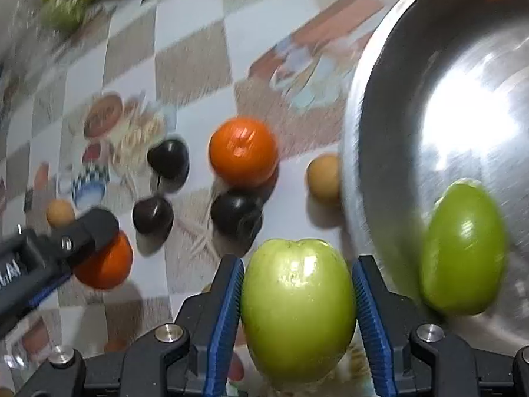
Which way along the image's horizontal axis does the green fruit at 467,242 need to go to meet the tangerine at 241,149? Reply with left or right. -> left
In the frame, which way do you look from the green fruit at 467,242 to find the tangerine: down or up? -> up
Is the tangerine narrow enough to go between the gripper's fingers at their full opening of 2 cm? Write 1 for yes and 0 for no. -> 0
